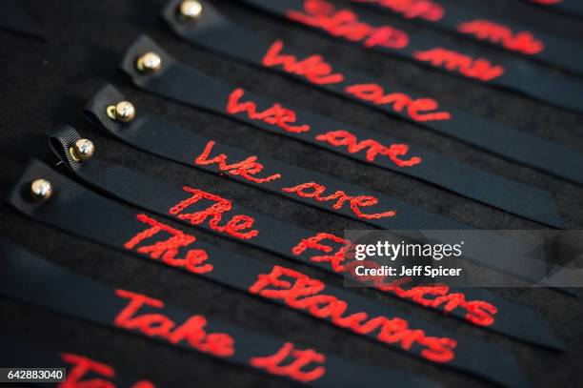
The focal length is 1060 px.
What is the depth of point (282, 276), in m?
0.387
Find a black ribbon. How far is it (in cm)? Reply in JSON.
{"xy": [276, 236], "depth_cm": 39.5}
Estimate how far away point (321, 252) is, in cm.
39.3
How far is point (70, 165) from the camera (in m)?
0.397
